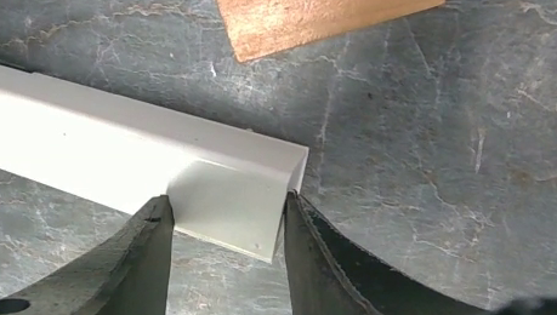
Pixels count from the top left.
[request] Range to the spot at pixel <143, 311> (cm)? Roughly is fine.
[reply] About 10 centimeters
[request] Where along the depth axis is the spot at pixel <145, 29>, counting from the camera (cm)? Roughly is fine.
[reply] About 16 centimeters
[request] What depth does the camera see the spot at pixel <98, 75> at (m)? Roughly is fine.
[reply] About 0.17 meters
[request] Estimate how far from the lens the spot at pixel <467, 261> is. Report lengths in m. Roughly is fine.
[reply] About 0.16 meters
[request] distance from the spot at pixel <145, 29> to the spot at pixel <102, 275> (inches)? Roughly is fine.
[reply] About 4 inches
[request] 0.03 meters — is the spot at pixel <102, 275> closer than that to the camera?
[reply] Nope
